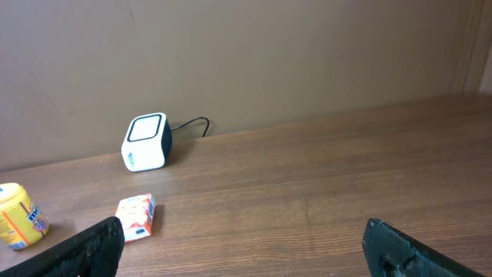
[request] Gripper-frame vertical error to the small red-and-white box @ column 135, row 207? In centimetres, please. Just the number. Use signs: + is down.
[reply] 18.3
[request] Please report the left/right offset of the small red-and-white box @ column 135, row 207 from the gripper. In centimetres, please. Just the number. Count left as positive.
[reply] 16.7
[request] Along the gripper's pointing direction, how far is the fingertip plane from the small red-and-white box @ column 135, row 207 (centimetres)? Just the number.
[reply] 22.8
